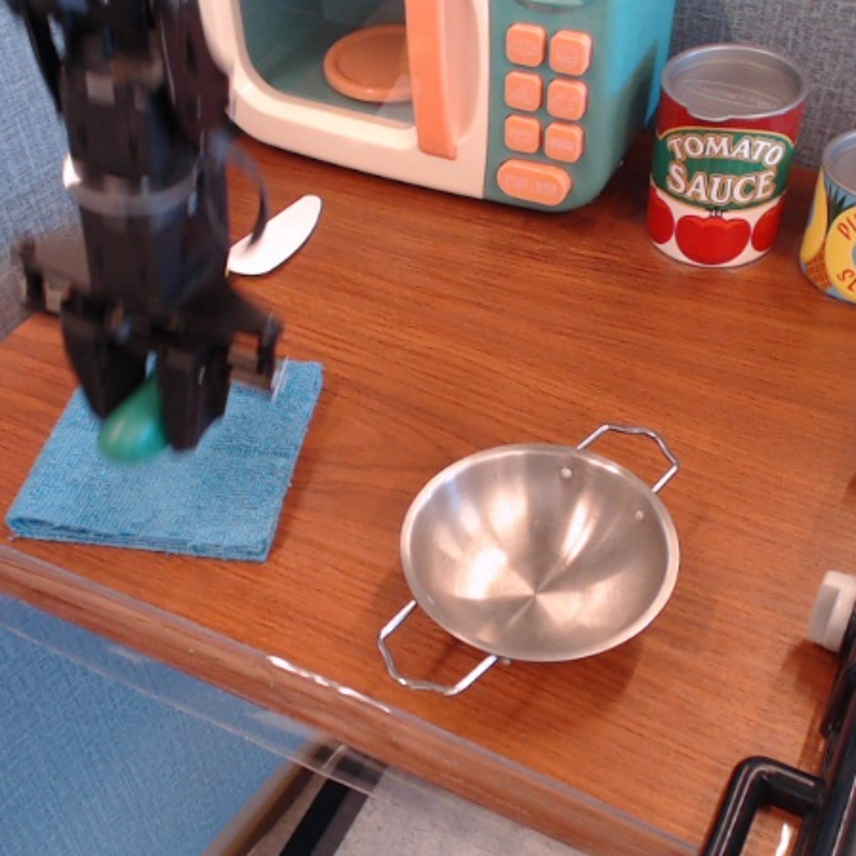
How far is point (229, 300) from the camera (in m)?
0.39
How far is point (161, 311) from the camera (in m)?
0.39
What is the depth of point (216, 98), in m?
0.36
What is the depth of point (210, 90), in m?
0.36
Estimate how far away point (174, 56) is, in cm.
32.9
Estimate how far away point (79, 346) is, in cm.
40.9
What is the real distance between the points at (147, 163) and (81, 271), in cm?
6.5
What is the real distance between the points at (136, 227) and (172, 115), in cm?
3.8
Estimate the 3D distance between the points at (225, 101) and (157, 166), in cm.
3.7
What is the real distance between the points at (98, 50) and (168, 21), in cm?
3.8
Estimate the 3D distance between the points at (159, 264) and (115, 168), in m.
0.03
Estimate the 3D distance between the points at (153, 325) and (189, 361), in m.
0.03
